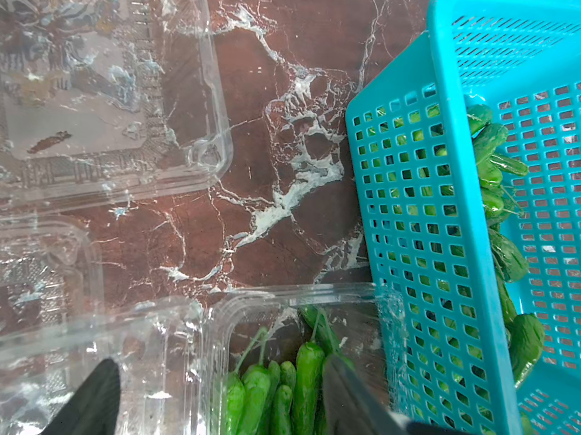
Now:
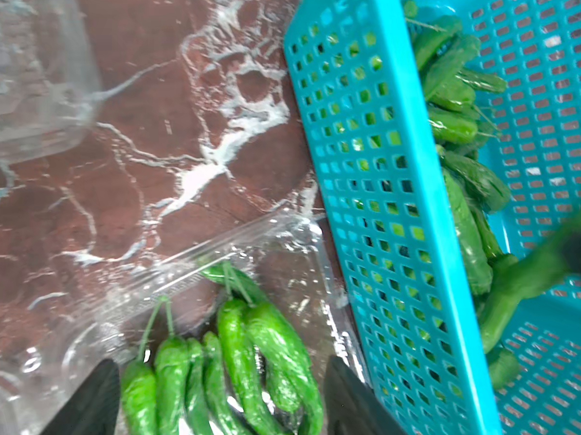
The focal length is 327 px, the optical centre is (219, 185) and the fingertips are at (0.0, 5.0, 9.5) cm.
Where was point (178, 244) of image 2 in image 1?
[248, 272]
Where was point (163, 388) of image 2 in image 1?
[248, 404]
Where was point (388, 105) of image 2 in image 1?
[447, 184]
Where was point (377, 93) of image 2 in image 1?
[437, 172]
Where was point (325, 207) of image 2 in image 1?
[369, 257]
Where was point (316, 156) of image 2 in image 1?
[366, 212]
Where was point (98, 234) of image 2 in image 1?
[187, 255]
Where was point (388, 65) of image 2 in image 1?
[453, 153]
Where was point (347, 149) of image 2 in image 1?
[400, 212]
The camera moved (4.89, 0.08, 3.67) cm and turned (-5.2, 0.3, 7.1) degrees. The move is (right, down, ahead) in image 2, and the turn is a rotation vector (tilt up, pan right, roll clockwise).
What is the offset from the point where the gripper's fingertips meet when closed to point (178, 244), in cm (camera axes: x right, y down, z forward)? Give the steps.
Same point in image 1: (248, 272)
Lens distortion: small
With the camera's turn undone = (248, 272) rotated by (5.2, -0.3, -7.1) degrees = (254, 237)
Shift in x = 254 - 178 = 76 px
Pixels from centre = 254 - 219 = 35 px
Depth = (focal length * move right - pixels from centre * move ahead) / shift = (327 * 4.89 - 35 * 3.67) / 76 = (1599.03 - 128.45) / 76 = 1470.58 / 76 = 19.3 cm
Right of the camera ~ -2.4 cm
Down from the camera ~ 3.3 cm
Offset = (right, down, depth) - fingertips = (-2.4, 3.3, 19.3) - (0.0, 5.0, 9.5) = (-2.4, -1.7, 9.8) cm
Is that point where the fingertips would close? no
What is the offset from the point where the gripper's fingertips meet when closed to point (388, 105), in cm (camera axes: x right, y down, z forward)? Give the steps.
Same point in image 1: (447, 184)
Lens distortion: small
With the camera's turn undone = (447, 184) rotated by (5.2, -0.3, -7.1) degrees = (443, 126)
Shift in x = 443 - 388 = 55 px
Pixels from centre = 443 - 219 = 224 px
Depth = (focal length * move right - pixels from centre * move ahead) / shift = (327 * 4.89 - 224 * 3.67) / 55 = (1599.03 - 822.08) / 55 = 776.95 / 55 = 14.1 cm
Right of the camera ~ 7.3 cm
Down from the camera ~ -3.2 cm
Offset = (right, down, depth) - fingertips = (7.3, -3.2, 14.1) - (0.0, 5.0, 9.5) = (7.3, -8.2, 4.6) cm
Is that point where the fingertips would close? no
